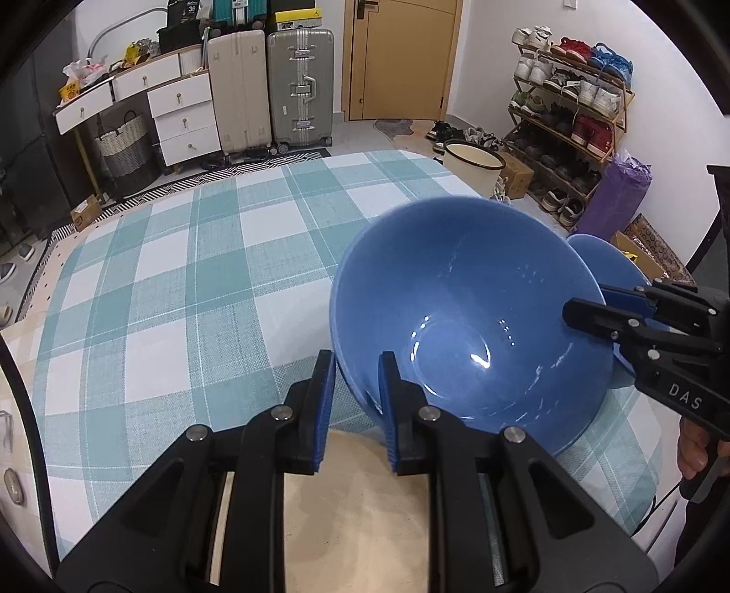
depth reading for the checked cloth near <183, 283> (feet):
1
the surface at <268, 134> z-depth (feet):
5
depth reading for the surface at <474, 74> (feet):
7
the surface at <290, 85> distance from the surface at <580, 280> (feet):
6
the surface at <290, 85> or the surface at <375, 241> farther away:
surface at <290, 85>
